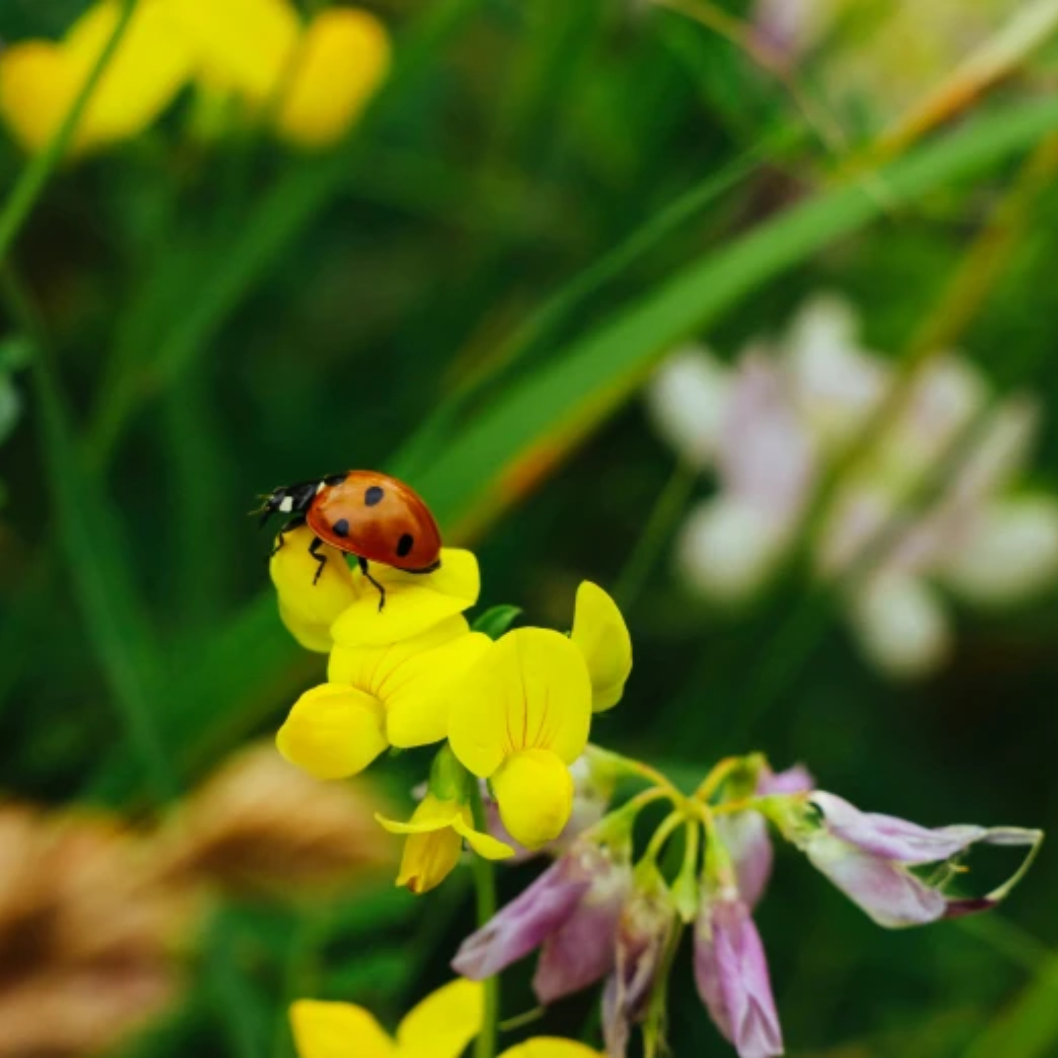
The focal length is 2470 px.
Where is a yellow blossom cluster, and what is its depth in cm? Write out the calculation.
Pixel: (448, 698)
Edge pixels: (270, 572), (570, 771)
Span in the image = √((570 − 270)² + (771 − 572)²) = 360 px
Real span ≈ 1.4 cm
Depth = focal length × real span ÷ span in the image = 2470 × 1.4 ÷ 360 = 9.6 cm
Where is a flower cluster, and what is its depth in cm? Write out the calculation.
Pixel: (716, 896)
Edge pixels: (457, 957), (1036, 832)
Span in the image = √((1036 − 457)² + (957 − 832)²) = 592 px
Real span ≈ 2.3 cm
Depth = focal length × real span ÷ span in the image = 2470 × 2.3 ÷ 592 = 9.6 cm
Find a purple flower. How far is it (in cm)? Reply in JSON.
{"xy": [892, 858], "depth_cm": 9.6}
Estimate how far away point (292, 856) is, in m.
0.105
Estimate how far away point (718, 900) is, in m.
0.097
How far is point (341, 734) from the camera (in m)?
0.093
